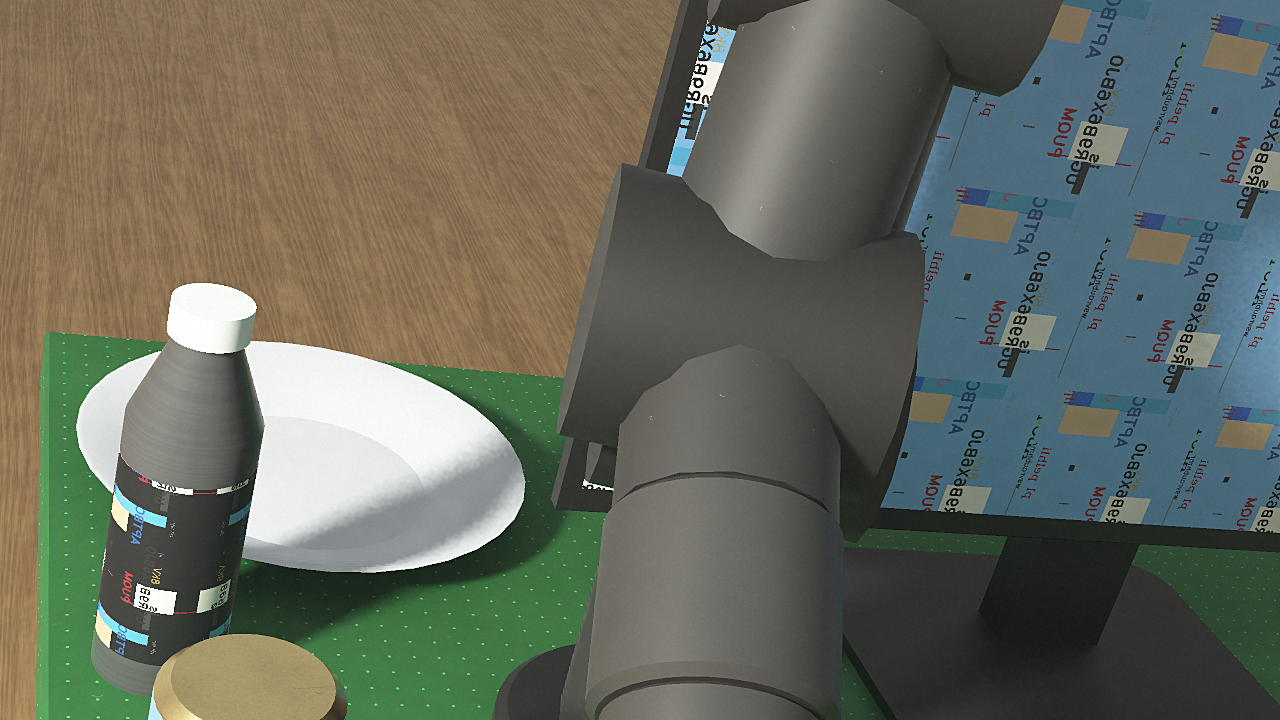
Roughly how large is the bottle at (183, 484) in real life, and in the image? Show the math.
Physical size ≈ 16.4 cm
Edge pixels: (148, 696), (217, 284)
Size in pixels = sqrt((217 - 148)^2 + (696 - 284)^2) = 418 px
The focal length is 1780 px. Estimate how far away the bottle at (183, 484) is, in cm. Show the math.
Distance from the camera = focal length * physical size / size in pixels = 1780 * 16.4 / 418 = 69.8 cm
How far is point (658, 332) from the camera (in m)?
0.52
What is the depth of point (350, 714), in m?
0.70
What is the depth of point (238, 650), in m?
0.50
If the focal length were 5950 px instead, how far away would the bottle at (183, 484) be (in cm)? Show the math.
Distance from the camera = focal length * physical size / size in pixels = 5950 * 16.4 / 418 = 233.4 cm
